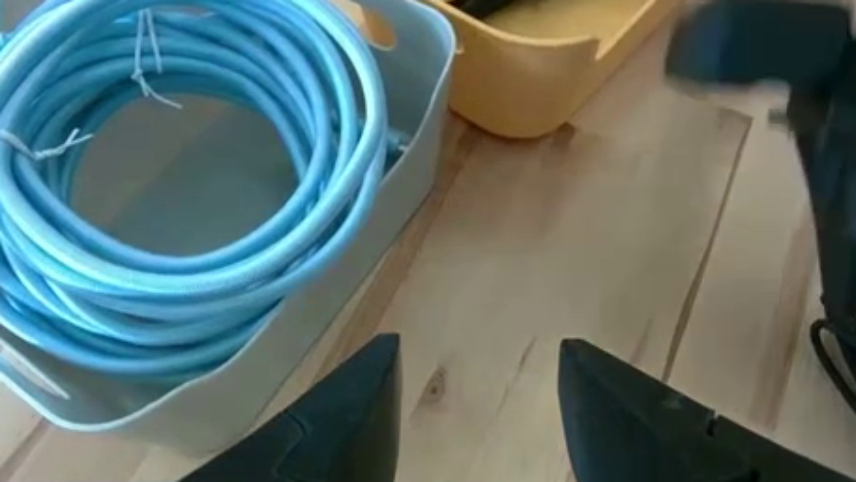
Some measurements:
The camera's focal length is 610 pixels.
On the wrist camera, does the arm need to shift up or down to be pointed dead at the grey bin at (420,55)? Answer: up
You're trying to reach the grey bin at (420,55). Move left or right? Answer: left
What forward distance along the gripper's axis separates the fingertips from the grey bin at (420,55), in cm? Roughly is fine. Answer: 18
